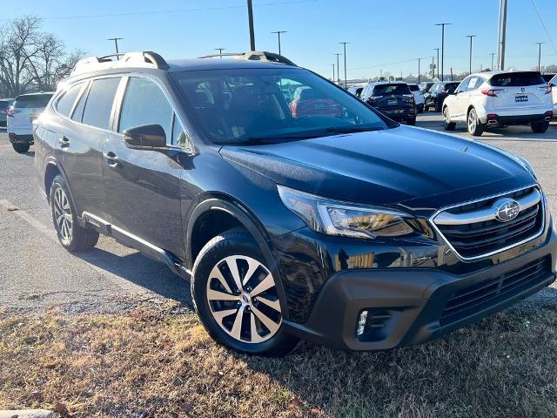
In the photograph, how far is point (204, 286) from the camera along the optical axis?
10.5 feet

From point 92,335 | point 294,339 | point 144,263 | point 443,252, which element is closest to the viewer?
point 443,252

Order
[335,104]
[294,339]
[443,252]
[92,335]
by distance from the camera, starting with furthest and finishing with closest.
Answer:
[335,104], [92,335], [294,339], [443,252]

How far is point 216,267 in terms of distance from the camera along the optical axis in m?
3.11

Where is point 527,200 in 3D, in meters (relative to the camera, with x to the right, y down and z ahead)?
(1.36, -0.04, 2.89)

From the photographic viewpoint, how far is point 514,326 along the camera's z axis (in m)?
3.35

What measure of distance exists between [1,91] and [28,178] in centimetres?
6628

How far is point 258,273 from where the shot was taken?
9.52 feet

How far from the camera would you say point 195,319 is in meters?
3.74

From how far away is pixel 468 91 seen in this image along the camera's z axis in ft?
46.8

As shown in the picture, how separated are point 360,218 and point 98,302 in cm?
248

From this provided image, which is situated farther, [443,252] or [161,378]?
[161,378]

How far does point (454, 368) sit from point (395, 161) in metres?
1.19

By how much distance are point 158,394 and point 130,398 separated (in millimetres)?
143

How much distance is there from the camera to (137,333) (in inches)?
138

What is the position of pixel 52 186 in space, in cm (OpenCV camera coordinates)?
(-228, -22, 536)

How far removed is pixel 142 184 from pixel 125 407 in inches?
60.3

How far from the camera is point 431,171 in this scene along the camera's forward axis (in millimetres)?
2789

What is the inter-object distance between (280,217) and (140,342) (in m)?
1.39

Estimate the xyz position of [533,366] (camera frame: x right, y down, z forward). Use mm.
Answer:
(1382, 853, 2889)

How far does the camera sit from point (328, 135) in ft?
11.6

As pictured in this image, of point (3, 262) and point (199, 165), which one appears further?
point (3, 262)

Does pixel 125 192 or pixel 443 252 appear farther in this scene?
pixel 125 192
